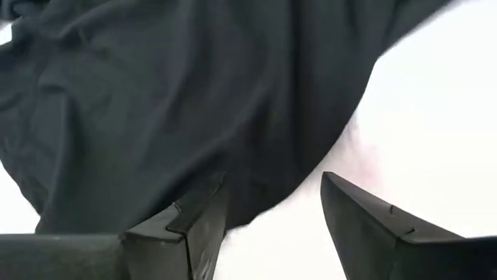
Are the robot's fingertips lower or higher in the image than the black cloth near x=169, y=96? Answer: lower
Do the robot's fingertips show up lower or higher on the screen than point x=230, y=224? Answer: higher
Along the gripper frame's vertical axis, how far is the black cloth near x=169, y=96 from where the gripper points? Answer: 1.1in up
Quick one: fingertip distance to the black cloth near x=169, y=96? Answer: 3.4in
